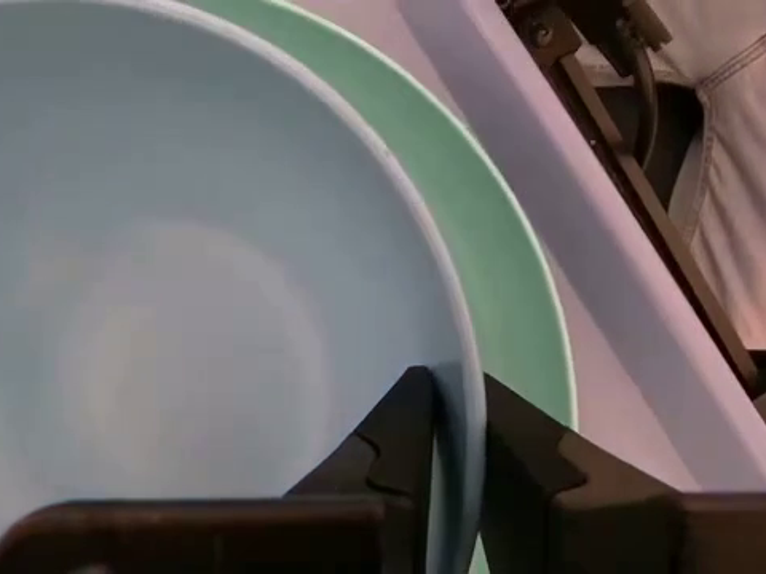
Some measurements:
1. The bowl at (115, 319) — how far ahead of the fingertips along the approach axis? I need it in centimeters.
2.4 cm.
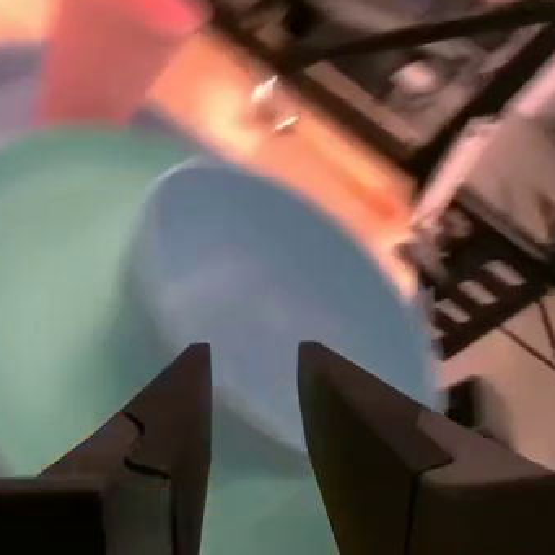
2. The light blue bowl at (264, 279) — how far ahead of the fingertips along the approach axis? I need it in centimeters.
17.2 cm.
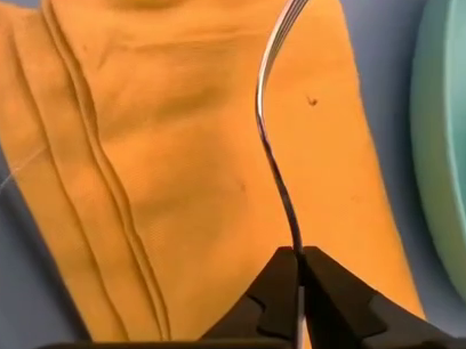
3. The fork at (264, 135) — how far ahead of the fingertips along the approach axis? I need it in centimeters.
3.1 cm.
